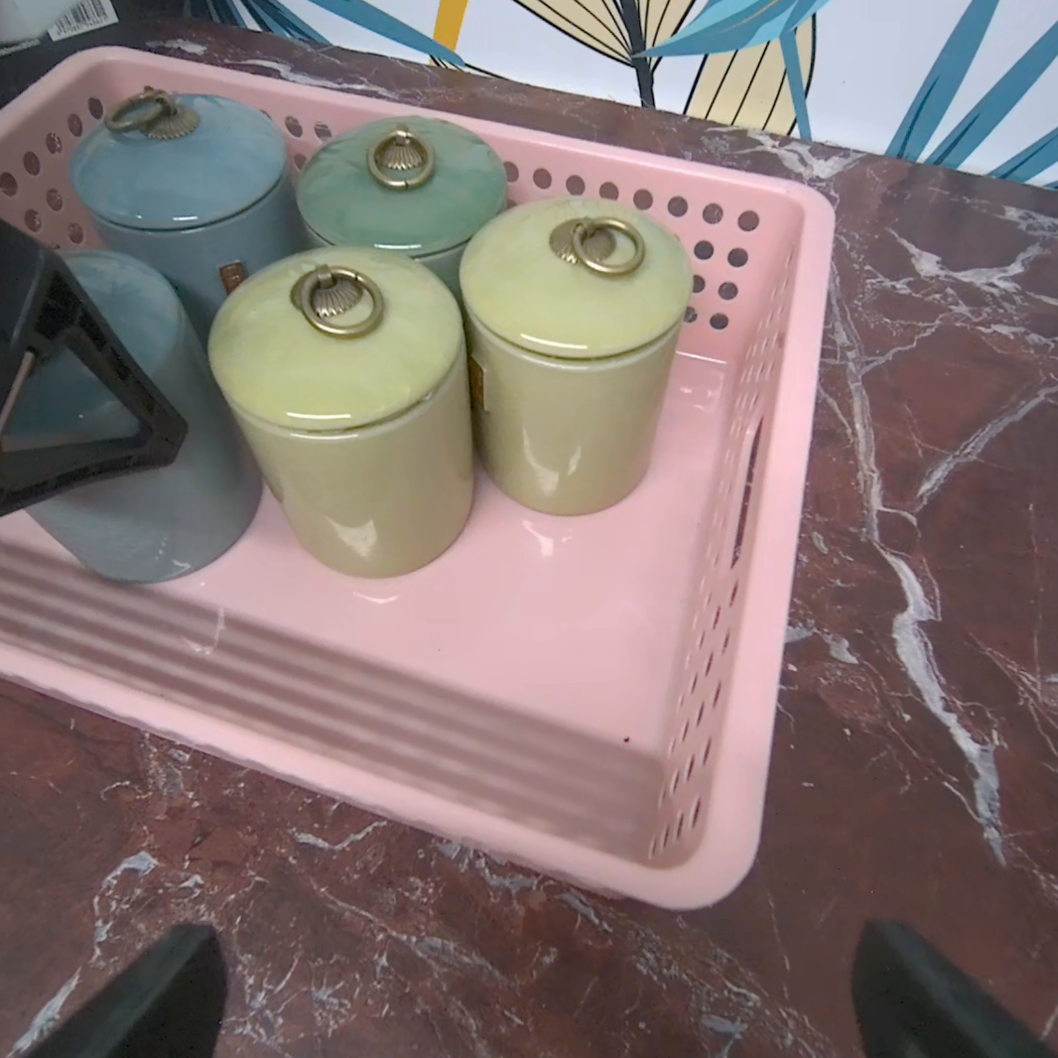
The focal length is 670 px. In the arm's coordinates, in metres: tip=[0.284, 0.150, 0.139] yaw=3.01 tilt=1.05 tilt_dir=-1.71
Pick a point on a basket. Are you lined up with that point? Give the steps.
Basket: pixel (786, 565)
Where the gripper would land if lowered vertically: (524, 1007)
Error right in the image ~ 0.067 m
Error up in the image ~ 0.093 m
Image right, in the arm's axes = (cos(yaw), sin(yaw)) = (cos(3.01), sin(3.01)) = (-0.991, 0.131)
Image up, in the arm's axes = (-sin(yaw), cos(yaw)) = (-0.131, -0.991)
Move = error right * image right + error up * image up = 0.067 * (-0.991, 0.131) + 0.093 * (-0.131, -0.991) = (-0.079, -0.083) m
Goal = tip + move = (0.284, 0.150) + (-0.079, -0.083) = (0.205, 0.067) m
Length of the move = sqrt((-0.079)**2 + (-0.083)**2) = 0.115 m
Lined up (within 0.02 m)? 0.115 >= 0.02, so no
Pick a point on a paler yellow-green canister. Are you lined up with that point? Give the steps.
Paler yellow-green canister: pixel (573, 338)
Where the gripper would land if lowered vertically: (524, 1007)
Error right in the image ~ 0.011 m
Error up in the image ~ 0.167 m
Image right, in the arm's axes = (cos(yaw), sin(yaw)) = (cos(3.01), sin(3.01)) = (-0.991, 0.131)
Image up, in the arm's axes = (-sin(yaw), cos(yaw)) = (-0.131, -0.991)
Move = error right * image right + error up * image up = 0.011 * (-0.991, 0.131) + 0.167 * (-0.131, -0.991) = (-0.033, -0.164) m
Goal = tip + move = (0.284, 0.150) + (-0.033, -0.164) = (0.251, -0.014) m
Length of the move = sqrt((-0.033)**2 + (-0.164)**2) = 0.167 m
Lined up (within 0.02 m)? 0.167 >= 0.02, so no
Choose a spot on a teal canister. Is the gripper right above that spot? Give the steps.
Teal canister: pixel (399, 190)
Where the gripper would land if lowered vertically: (524, 1007)
Error right in the image ~ -0.052 m
Error up in the image ~ 0.231 m
Image right, in the arm's axes = (cos(yaw), sin(yaw)) = (cos(3.01), sin(3.01)) = (-0.991, 0.131)
Image up, in the arm's axes = (-sin(yaw), cos(yaw)) = (-0.131, -0.991)
Move = error right * image right + error up * image up = -0.052 * (-0.991, 0.131) + 0.231 * (-0.131, -0.991) = (0.021, -0.236) m
Goal = tip + move = (0.284, 0.150) + (0.021, -0.236) = (0.305, -0.086) m
Length of the move = sqrt(0.021**2 + (-0.236)**2) = 0.237 m
Lined up (within 0.02 m)? 0.237 >= 0.02, so no
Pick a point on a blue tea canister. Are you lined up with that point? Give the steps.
Blue tea canister: pixel (156, 492)
Where the gripper would land if lowered vertically: (524, 1007)
Error right in the image ~ -0.132 m
Error up in the image ~ 0.139 m
Image right, in the arm's axes = (cos(yaw), sin(yaw)) = (cos(3.01), sin(3.01)) = (-0.991, 0.131)
Image up, in the arm's axes = (-sin(yaw), cos(yaw)) = (-0.131, -0.991)
Move = error right * image right + error up * image up = -0.132 * (-0.991, 0.131) + 0.139 * (-0.131, -0.991) = (0.113, -0.155) m
Goal = tip + move = (0.284, 0.150) + (0.113, -0.155) = (0.397, -0.005) m
Length of the move = sqrt(0.113**2 + (-0.155)**2) = 0.192 m
Lined up (within 0.02 m)? 0.192 >= 0.02, so no
